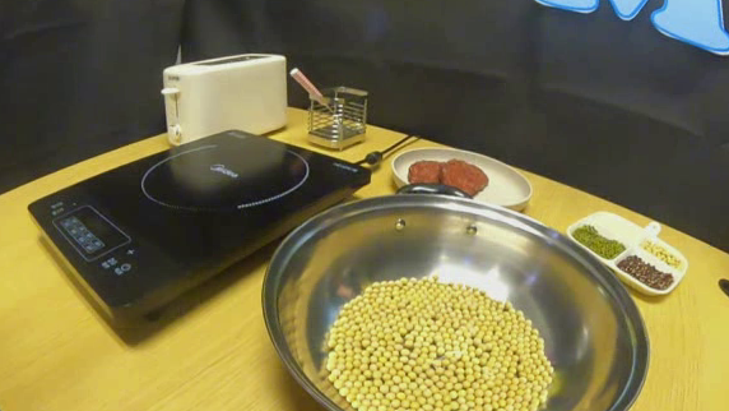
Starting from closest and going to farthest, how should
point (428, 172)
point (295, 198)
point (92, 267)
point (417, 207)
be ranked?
point (92, 267) < point (417, 207) < point (295, 198) < point (428, 172)

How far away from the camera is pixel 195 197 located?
1.228ft

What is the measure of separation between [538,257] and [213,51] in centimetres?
96.5

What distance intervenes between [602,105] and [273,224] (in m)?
0.585

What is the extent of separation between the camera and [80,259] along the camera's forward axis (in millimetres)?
264

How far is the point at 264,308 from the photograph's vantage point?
221 mm

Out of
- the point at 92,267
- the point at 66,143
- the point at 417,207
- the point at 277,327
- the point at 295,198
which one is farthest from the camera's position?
the point at 66,143

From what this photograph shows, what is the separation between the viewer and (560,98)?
63.9cm

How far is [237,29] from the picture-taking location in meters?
0.899

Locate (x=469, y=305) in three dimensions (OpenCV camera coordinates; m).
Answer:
(0.087, 0.091, 0.320)

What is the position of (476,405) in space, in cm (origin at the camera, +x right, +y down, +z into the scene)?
(7.5, 14.5, 23.1)

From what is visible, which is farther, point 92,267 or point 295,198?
point 295,198

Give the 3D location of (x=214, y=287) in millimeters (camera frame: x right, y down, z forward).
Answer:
(-126, 76, 322)

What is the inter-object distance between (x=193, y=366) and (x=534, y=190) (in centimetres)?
56.8

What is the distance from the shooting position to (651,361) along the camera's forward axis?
0.942ft

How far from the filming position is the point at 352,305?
308mm

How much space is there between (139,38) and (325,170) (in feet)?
3.211

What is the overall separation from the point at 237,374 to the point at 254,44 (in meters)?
0.891

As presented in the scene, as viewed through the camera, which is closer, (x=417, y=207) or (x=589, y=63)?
(x=417, y=207)

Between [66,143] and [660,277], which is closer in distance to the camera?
[660,277]

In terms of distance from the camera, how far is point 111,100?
3.726 feet

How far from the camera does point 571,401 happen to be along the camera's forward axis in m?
0.221

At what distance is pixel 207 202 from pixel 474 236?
0.250 meters
